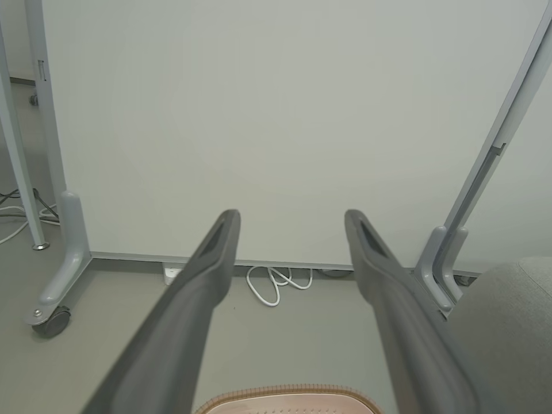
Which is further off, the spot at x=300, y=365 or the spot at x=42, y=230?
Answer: spot at x=42, y=230
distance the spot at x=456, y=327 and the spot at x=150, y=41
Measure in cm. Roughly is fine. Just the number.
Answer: 84
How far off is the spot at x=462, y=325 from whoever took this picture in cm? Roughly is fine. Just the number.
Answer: 56
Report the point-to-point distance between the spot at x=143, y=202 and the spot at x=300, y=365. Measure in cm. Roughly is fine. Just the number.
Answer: 52
